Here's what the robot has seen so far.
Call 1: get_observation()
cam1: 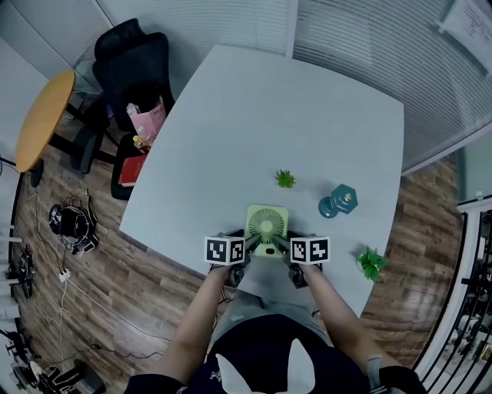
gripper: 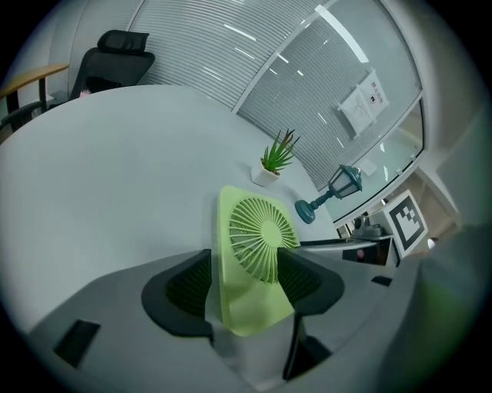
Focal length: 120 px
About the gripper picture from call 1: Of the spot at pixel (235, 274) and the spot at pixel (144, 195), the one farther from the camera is the spot at pixel (144, 195).
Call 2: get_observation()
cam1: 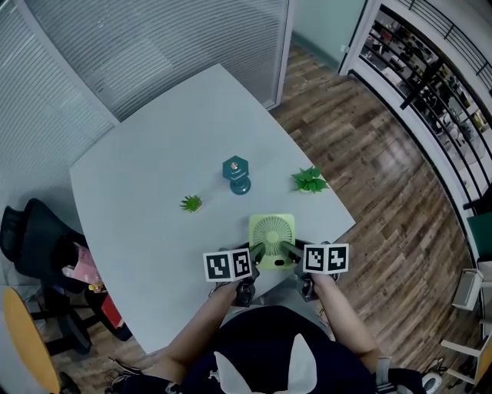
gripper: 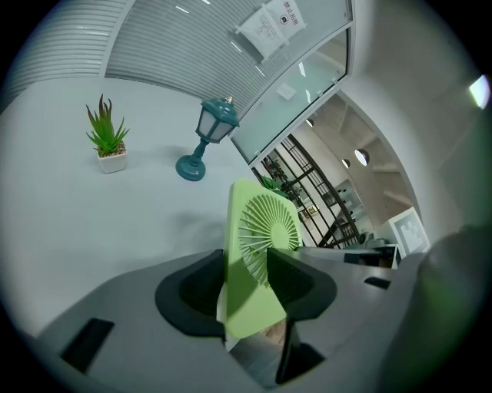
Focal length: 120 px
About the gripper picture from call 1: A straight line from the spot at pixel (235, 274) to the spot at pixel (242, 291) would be 0.016 m long.
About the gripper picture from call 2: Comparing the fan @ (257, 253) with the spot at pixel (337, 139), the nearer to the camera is the fan @ (257, 253).
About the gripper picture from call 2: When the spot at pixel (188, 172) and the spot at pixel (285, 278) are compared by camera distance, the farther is the spot at pixel (188, 172).
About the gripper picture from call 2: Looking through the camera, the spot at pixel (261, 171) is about 2.223 m away.
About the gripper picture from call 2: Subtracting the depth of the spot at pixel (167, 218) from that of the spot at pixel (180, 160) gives 0.066 m.
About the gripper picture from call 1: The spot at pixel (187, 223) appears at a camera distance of 0.123 m.
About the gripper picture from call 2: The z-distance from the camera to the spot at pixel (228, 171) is 0.376 m.
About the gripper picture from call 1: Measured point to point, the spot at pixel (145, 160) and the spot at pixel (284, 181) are 0.361 m apart.
